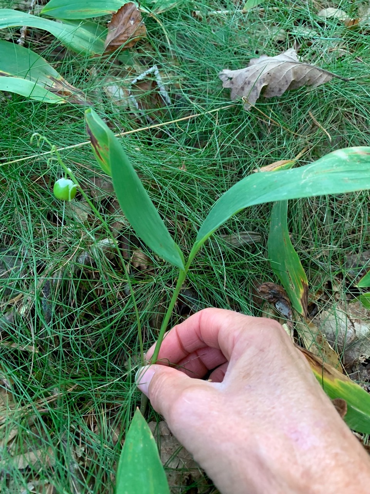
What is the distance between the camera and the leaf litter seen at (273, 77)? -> 509 millimeters.
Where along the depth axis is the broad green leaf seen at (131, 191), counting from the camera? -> 274 millimeters.
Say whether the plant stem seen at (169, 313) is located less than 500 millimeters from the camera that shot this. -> Yes.
